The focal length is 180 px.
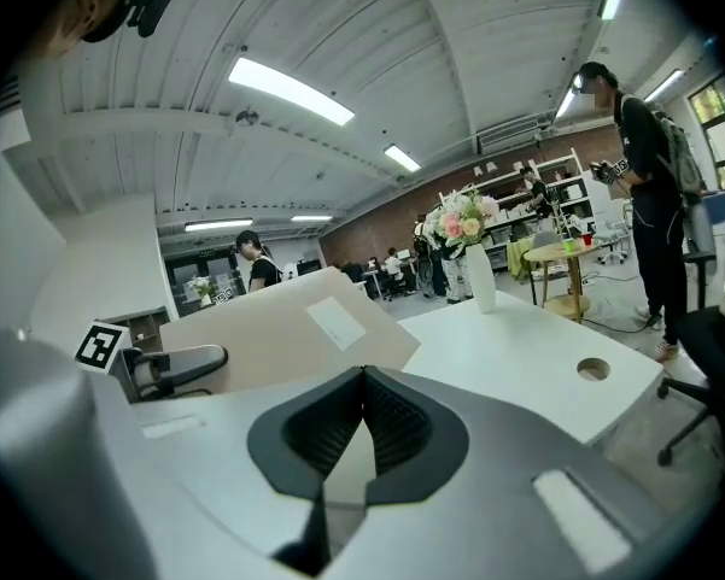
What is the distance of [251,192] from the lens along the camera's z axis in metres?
2.693

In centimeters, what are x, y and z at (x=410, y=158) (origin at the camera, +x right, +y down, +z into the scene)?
(81.7, -223.1, 261.6)

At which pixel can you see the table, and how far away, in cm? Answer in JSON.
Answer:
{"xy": [522, 352], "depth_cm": 27.8}

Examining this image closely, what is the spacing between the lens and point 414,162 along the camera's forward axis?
2.747m

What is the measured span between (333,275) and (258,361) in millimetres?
214

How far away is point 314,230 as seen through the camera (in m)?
5.339

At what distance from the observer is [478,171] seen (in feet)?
9.488

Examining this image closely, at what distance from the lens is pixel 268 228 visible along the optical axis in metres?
4.149

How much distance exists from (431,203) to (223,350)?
15.612 feet

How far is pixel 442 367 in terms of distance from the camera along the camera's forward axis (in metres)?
0.357

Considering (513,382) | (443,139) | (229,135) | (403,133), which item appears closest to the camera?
(513,382)

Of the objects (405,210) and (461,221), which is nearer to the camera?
(461,221)

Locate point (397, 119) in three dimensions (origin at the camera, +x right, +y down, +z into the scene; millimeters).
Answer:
(496, -2441, 1993)

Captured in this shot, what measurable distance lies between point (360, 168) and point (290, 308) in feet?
11.353

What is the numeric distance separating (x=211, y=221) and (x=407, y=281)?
4166 millimetres

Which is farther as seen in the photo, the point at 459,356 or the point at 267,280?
the point at 267,280

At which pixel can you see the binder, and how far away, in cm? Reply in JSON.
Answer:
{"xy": [282, 328], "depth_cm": 23.9}

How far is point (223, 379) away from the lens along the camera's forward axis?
0.165 metres

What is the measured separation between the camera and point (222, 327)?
0.204 meters
